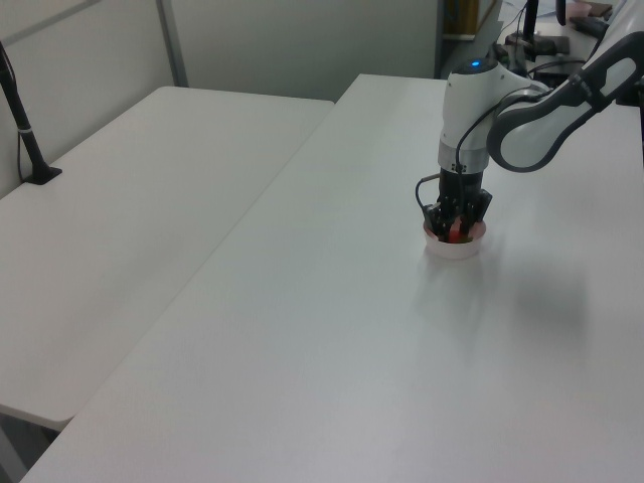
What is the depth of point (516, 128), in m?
0.883
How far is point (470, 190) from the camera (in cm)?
106.4
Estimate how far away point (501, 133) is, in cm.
89.7
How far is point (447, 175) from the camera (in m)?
1.061
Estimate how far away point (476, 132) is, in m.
0.992
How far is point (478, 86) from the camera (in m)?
0.945
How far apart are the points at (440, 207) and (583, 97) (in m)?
0.328
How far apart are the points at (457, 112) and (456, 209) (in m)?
0.196
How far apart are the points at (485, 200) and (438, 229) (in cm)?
10.5
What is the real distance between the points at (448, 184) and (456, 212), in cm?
6.5
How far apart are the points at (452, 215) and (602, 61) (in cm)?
37.4
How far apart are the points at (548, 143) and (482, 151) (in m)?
0.146
